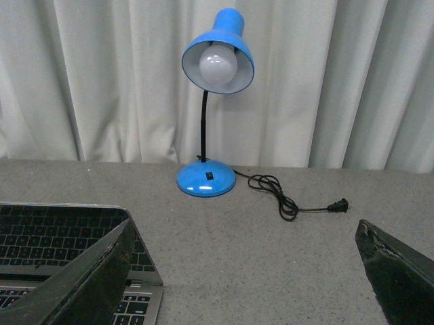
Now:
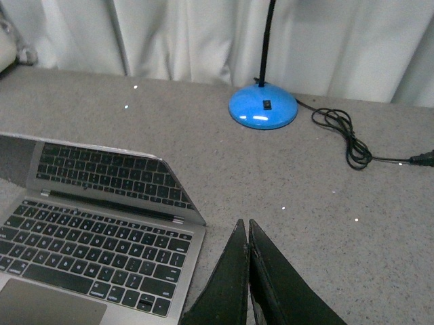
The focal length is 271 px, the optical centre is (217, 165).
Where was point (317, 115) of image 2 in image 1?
[252, 181]
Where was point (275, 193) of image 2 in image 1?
[224, 248]
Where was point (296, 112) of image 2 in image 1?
[235, 180]
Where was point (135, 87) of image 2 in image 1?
[88, 169]
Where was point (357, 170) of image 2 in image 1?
[289, 221]
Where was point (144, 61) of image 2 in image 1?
[97, 147]
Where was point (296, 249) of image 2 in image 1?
[247, 295]
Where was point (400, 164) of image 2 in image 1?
[321, 212]
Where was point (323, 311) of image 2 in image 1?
on the gripper
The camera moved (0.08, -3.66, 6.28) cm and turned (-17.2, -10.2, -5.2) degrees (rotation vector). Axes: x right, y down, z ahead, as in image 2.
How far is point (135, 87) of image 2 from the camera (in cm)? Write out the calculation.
Same point in image 1: (88, 169)
Lens distortion: small
With the camera's turn undone = (88, 169) rotated by (17.2, 10.2, 5.2) degrees = (143, 78)
Shift in y = 78 - 87 = -9 px, too small to triangulate
Depth by eye: about 64.4 cm
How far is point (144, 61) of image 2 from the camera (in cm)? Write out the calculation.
Same point in image 1: (97, 147)
Lens distortion: small
With the camera's turn undone = (97, 147) rotated by (17.2, 10.2, 5.2) degrees = (151, 56)
Shift in x = 151 - 144 = 7 px, too small to triangulate
Depth by eye: about 64.5 cm
